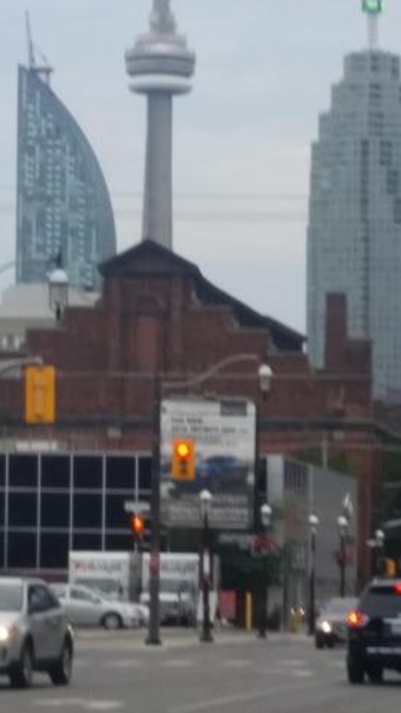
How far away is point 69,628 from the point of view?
119ft

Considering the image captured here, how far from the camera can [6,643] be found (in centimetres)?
3306

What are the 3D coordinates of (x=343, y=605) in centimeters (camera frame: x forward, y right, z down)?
(6491, 368, 642)

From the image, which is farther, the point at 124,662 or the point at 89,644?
the point at 89,644

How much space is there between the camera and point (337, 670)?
45.3 m

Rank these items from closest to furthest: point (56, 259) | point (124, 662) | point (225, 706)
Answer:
point (225, 706)
point (124, 662)
point (56, 259)

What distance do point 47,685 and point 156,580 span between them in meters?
27.3

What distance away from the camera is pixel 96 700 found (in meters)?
31.5

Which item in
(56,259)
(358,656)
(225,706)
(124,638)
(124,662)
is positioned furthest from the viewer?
(124,638)

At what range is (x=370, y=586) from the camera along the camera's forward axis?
39.4 m

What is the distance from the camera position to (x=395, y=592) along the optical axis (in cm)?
3888

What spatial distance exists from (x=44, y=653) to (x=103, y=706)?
14.6ft

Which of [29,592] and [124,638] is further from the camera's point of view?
[124,638]

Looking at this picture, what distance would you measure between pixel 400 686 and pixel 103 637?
3227 centimetres

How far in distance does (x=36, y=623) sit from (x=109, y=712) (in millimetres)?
5153

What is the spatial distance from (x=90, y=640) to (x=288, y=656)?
13.2 meters

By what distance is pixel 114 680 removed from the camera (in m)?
38.1

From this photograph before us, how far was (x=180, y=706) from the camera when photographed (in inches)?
1209

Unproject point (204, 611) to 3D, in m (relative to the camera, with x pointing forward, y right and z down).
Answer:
(67.66, 0.10, 6.85)

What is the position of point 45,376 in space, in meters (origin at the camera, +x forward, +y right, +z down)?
(52.53, -3.23, 0.42)

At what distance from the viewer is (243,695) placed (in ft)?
112

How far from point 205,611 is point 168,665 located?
21.0m

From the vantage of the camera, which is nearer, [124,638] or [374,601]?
[374,601]
